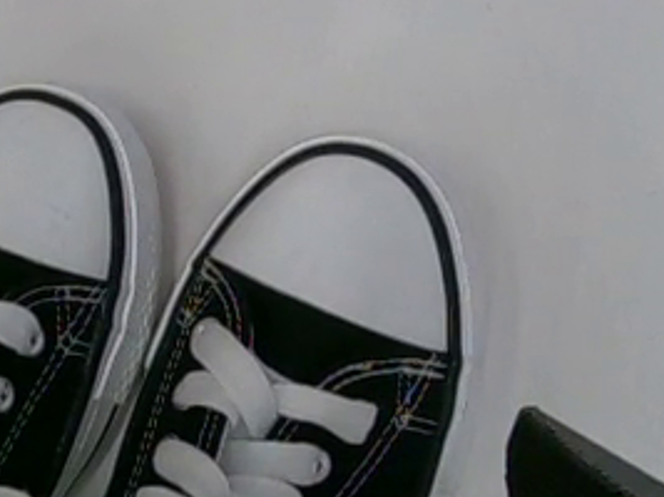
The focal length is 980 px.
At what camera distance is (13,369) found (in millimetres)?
240

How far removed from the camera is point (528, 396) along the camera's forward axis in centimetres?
28.9

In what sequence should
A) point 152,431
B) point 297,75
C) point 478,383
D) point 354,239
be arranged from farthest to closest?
point 297,75, point 478,383, point 354,239, point 152,431

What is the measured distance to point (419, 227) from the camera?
264 mm

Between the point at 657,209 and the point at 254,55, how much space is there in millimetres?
135

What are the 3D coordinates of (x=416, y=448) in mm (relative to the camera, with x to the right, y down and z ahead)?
(22, 52, 254)

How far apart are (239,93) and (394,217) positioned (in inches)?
3.26

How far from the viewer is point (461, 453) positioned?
27.0cm

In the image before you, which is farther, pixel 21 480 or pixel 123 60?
pixel 123 60

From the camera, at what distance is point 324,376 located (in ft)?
0.809

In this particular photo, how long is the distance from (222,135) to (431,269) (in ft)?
0.296

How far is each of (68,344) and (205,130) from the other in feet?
0.303

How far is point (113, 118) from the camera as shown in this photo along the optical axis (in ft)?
0.916

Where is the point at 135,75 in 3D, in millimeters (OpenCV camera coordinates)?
(-65, -56, 320)

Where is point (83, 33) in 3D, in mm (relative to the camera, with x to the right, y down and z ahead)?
(-83, -72, 325)

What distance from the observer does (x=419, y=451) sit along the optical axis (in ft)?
0.835

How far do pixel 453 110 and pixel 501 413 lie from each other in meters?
0.096

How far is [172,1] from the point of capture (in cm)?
32.7

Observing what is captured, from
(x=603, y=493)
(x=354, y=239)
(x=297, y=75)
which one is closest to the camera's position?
(x=603, y=493)

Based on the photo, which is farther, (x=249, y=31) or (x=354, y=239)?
(x=249, y=31)

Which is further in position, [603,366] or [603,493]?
[603,366]

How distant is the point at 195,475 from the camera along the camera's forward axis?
219 millimetres

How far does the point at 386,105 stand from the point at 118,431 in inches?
5.19
